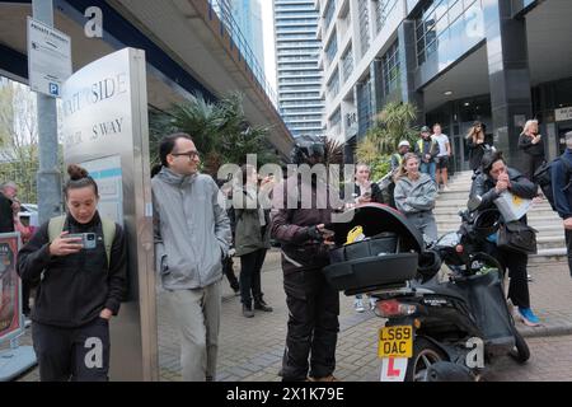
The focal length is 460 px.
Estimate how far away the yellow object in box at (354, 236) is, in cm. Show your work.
Edges: (345, 242), (365, 236)
Real size ≈ 13.8 cm
Size in pixels = √((365 − 345)² + (242 − 236)²) = 21 px
Distance from the camera = focal length × real size / size in pixels = 460 × 13.8 / 21 = 302.3 cm
